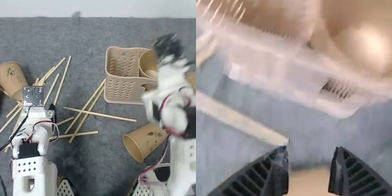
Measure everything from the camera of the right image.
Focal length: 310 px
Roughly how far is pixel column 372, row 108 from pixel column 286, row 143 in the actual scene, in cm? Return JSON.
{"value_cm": 10}
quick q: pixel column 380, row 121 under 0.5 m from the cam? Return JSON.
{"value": true}
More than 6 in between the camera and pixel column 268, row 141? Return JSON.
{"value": true}
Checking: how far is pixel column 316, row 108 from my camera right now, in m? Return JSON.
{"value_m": 0.32}
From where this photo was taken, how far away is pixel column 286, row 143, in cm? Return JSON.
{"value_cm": 31}
